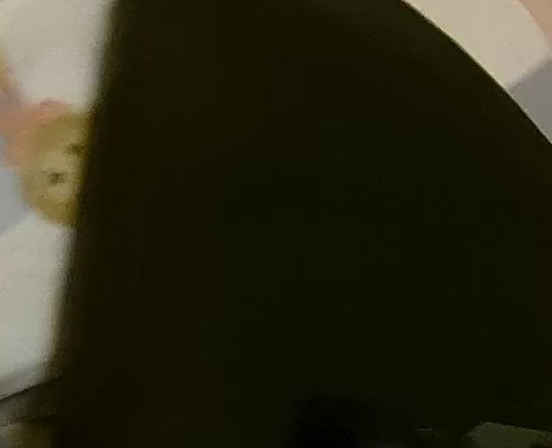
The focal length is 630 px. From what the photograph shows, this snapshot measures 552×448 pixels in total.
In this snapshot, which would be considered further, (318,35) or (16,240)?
(318,35)

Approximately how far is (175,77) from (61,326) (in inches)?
2.62

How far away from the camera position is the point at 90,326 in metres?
0.131

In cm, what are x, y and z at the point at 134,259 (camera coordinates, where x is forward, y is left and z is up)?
(14.0, 3.2, -0.8)

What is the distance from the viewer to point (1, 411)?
0.121 m

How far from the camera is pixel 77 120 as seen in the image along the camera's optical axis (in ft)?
0.468

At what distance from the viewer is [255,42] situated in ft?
0.544

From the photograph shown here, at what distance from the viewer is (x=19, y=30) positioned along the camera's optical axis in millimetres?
137

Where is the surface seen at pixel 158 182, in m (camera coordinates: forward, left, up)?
(0.146, 0.027, 0.010)

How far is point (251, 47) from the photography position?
16.5 cm

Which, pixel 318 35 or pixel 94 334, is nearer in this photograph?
pixel 94 334

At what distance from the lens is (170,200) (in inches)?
5.77

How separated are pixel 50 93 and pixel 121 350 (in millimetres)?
62

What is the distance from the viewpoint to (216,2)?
0.530ft

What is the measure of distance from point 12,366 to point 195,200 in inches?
2.27

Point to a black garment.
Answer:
(339,218)
